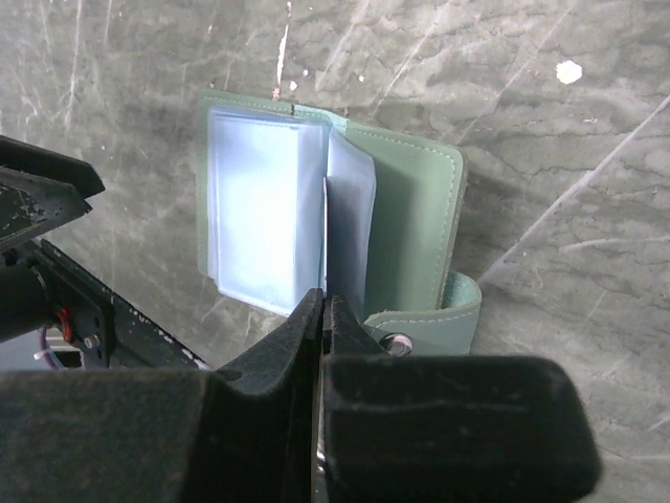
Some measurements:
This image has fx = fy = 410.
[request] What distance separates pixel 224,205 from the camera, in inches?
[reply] 8.3 in.
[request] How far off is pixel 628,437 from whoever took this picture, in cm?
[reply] 15.0 cm.
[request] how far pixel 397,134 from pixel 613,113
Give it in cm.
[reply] 6.9 cm.
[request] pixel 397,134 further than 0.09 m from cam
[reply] Yep.
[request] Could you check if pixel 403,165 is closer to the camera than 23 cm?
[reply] Yep.
